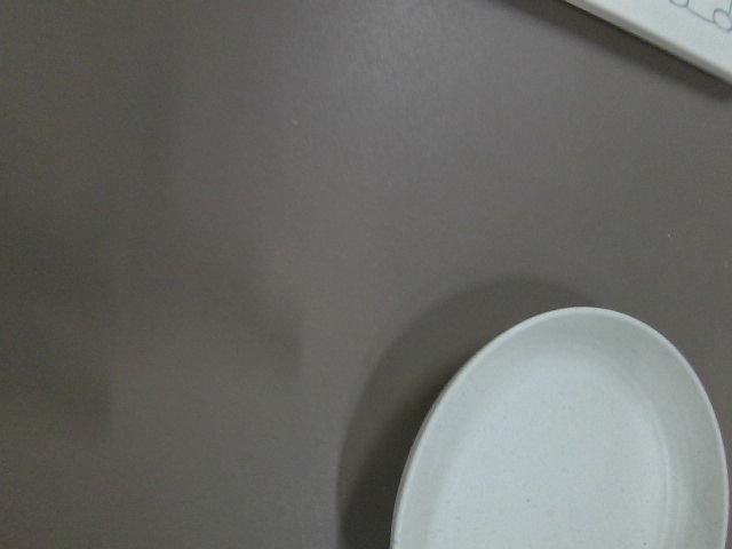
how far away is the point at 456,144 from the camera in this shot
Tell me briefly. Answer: Seen from the camera, the point at 456,144 lies at a depth of 266 millimetres.
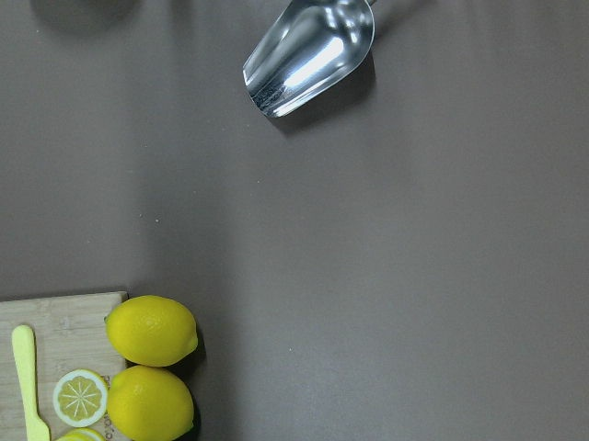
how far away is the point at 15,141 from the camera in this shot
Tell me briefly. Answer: Seen from the camera, the point at 15,141 lies at a depth of 479 millimetres.
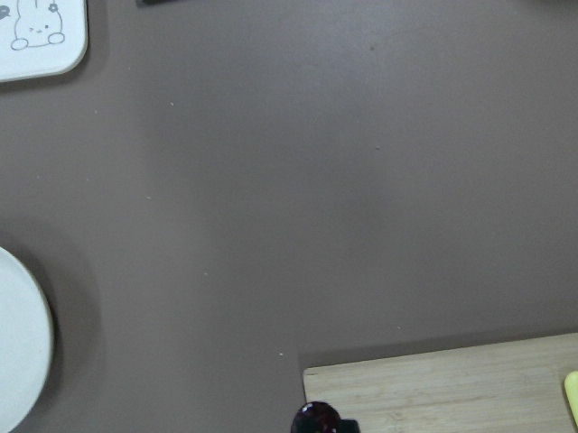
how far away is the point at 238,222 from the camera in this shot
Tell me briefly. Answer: Seen from the camera, the point at 238,222 lies at a depth of 398 millimetres.
